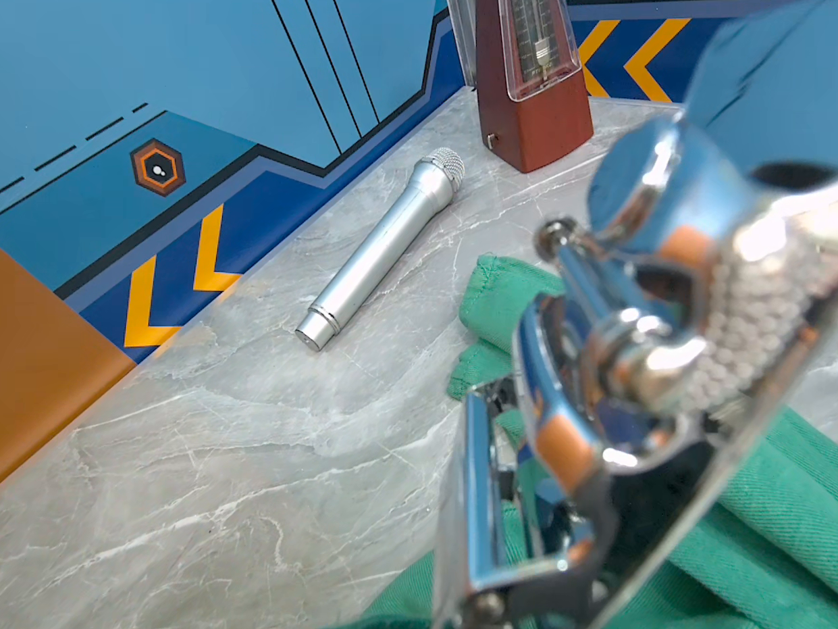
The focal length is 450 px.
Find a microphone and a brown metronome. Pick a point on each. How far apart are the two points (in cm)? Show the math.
Microphone: pixel (438, 171), depth ≈ 44.7 cm
Brown metronome: pixel (533, 98), depth ≈ 44.0 cm
Offset across the image ≈ 11.2 cm
Depth offset = 44.7 − 44.0 = 0.7 cm
Total distance = √(offset across the image² + depth offset²) = √(11.2² + 0.7²) = 11.2 cm
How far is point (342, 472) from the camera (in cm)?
31.3
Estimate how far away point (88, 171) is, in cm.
39.3
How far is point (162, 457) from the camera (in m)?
0.36
